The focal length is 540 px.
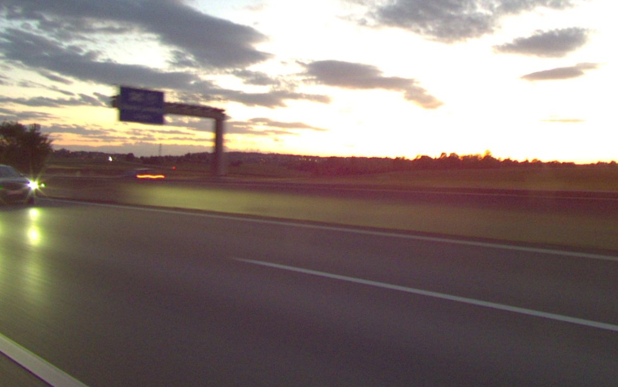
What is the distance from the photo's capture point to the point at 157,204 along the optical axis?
18427 mm

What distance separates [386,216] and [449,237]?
1.83 meters

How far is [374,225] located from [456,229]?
202 cm

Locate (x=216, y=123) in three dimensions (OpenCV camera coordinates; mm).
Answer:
(-8827, -6522, 52232)

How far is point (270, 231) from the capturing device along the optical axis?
11744 millimetres

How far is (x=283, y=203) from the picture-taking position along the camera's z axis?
46.5 feet

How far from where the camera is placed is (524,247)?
29.2 feet

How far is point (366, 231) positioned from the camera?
11434 mm

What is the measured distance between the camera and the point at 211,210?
16142 mm

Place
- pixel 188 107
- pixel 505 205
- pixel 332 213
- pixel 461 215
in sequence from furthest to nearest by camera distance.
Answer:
pixel 188 107, pixel 332 213, pixel 461 215, pixel 505 205

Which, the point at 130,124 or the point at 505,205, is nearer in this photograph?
the point at 505,205

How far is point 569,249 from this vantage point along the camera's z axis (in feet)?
28.7

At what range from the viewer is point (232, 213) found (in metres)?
15.4

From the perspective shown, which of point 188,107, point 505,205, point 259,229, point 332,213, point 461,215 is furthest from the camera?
point 188,107

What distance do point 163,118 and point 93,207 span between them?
1143 inches

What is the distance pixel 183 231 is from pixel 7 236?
365cm

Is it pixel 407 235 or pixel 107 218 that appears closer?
pixel 407 235

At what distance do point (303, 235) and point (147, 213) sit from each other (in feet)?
23.6

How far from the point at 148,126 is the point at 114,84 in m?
4.25

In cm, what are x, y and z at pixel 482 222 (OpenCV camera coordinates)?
(331, 54, 1019)

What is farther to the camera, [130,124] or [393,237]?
[130,124]

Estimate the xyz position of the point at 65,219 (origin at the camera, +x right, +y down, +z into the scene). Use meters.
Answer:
(-6.54, 0.67, 15.09)

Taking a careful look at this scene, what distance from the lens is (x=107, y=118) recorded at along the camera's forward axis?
44605 millimetres
